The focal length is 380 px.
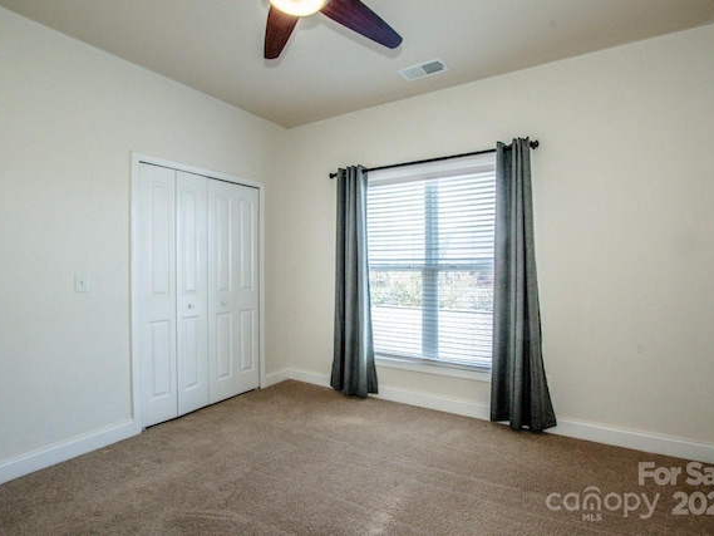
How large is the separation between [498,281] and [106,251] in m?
2.89

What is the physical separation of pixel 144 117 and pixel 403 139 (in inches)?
84.1

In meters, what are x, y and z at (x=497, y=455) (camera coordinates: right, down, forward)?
(0.93, 1.24, 2.51)

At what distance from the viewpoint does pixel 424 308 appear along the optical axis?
3450 mm

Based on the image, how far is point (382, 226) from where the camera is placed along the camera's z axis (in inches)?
145

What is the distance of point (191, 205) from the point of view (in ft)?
11.0

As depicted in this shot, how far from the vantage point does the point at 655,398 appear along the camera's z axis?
2503mm

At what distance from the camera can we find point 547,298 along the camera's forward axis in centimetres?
286

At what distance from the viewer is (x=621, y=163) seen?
2.59 metres

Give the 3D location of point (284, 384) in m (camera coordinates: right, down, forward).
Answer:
(-0.77, 1.25, 4.10)

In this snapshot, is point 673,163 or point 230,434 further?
point 230,434

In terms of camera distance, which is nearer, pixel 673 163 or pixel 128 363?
pixel 673 163

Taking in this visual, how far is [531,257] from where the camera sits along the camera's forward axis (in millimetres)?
2769

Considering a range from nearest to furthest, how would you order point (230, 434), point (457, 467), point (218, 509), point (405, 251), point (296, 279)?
1. point (218, 509)
2. point (457, 467)
3. point (230, 434)
4. point (405, 251)
5. point (296, 279)

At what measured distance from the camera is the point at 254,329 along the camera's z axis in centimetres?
396

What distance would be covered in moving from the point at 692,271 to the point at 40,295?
163 inches

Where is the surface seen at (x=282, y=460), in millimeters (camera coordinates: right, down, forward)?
(-480, 1251, 2503)

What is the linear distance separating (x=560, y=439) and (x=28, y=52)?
14.3 feet

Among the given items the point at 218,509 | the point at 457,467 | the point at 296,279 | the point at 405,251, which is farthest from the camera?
the point at 296,279

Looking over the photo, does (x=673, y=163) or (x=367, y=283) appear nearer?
(x=673, y=163)

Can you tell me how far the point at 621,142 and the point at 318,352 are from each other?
3.21 m

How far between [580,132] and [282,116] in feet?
8.91

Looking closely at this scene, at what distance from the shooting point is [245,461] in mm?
2492
